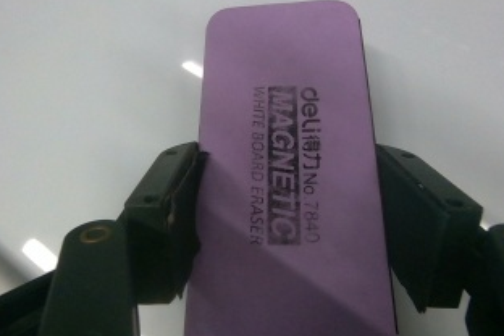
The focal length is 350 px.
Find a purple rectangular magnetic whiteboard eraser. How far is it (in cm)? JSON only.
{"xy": [289, 283], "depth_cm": 7.7}
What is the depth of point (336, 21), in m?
0.098
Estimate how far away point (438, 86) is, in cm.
13.2
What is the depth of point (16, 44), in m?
0.164
